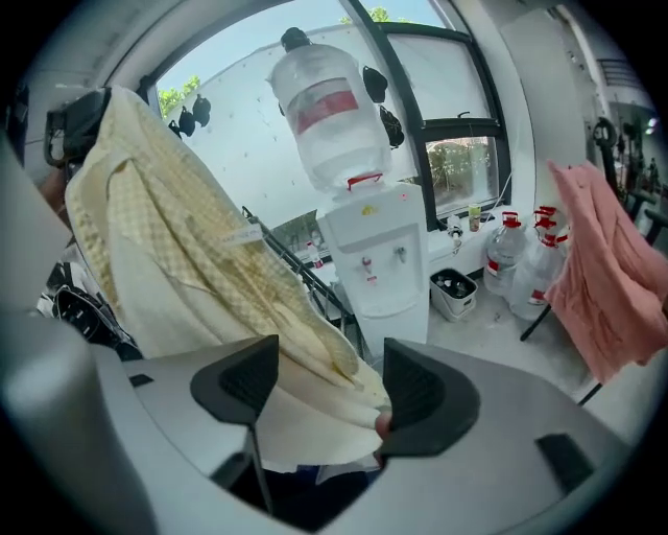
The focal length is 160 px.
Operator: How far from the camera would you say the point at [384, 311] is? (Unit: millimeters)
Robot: 545
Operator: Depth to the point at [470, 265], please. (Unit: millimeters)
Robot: 902
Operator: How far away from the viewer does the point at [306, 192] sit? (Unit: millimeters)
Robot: 1017
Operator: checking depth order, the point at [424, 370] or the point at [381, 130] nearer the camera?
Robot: point at [424, 370]
